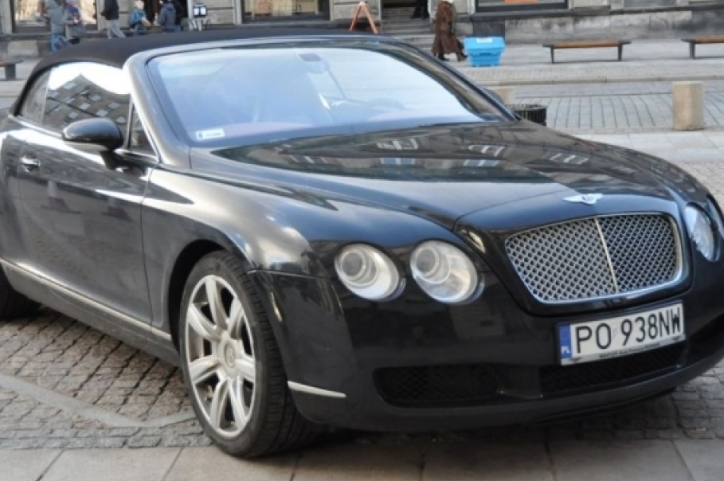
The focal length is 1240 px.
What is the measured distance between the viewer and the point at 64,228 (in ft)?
18.3

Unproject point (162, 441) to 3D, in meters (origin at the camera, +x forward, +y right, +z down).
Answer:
(4.76, -0.77, 0.77)

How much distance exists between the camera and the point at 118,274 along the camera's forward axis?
16.9 ft

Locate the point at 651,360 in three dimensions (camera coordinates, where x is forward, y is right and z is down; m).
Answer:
(4.30, 1.00, 0.42)

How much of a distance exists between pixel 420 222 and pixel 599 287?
651mm

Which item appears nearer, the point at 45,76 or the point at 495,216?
the point at 495,216

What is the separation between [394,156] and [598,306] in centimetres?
106

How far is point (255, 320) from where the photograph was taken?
422 cm

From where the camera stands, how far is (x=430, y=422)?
405cm

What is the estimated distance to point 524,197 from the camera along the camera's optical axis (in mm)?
4199

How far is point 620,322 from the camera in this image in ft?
13.6

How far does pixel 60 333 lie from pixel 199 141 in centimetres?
201

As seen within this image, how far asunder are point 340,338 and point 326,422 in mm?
330

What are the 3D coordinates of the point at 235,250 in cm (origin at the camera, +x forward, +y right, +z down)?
(432, -44, 3)

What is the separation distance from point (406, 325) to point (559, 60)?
2414 cm

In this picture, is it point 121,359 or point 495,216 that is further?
point 121,359

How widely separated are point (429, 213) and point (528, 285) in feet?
1.32

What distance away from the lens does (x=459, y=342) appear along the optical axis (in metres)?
3.97

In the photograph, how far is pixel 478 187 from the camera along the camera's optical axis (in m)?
4.28

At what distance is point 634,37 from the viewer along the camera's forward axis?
31117mm

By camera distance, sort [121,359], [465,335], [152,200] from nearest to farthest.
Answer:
[465,335] < [152,200] < [121,359]

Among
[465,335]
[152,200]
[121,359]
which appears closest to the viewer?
[465,335]

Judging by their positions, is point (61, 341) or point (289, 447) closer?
point (289, 447)
